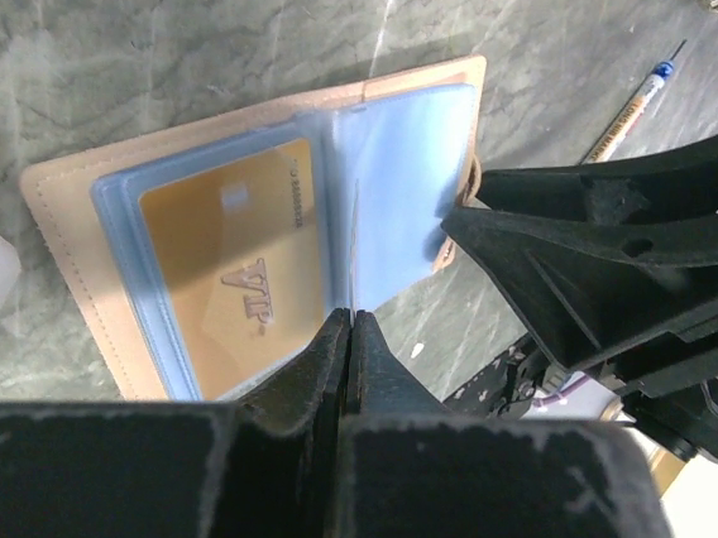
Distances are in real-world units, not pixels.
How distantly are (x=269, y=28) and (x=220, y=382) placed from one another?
4.70 inches

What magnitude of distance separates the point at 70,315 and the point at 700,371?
199 mm

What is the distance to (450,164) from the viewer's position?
20.1 cm

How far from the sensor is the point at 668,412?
1.152ft

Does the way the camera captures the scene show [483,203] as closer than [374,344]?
No

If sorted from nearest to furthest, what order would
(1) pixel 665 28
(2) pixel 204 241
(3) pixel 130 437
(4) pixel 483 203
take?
(3) pixel 130 437 < (2) pixel 204 241 < (4) pixel 483 203 < (1) pixel 665 28

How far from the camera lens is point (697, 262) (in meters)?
0.14

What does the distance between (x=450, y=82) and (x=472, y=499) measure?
0.604 feet

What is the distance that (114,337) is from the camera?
15.1 cm

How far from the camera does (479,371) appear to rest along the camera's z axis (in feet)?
1.17

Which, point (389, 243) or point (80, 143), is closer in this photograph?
point (80, 143)

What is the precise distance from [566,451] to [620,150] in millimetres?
360

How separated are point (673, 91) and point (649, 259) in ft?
0.91

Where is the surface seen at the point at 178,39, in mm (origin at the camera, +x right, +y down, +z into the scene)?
(-46, -59, 126)

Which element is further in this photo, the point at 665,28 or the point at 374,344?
the point at 665,28

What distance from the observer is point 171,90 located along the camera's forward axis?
13.1 cm

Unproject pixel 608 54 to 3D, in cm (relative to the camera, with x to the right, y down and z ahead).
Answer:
(13.8, -11.8, 26.5)

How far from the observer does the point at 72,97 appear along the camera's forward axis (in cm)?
11.8

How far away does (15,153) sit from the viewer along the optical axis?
0.381 feet

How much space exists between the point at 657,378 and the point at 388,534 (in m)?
0.18

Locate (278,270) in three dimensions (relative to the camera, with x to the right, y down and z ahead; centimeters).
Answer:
(-2.8, 0.1, 17.4)

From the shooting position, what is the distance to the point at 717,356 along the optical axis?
0.505 ft

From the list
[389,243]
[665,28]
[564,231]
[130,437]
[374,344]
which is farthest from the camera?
[665,28]
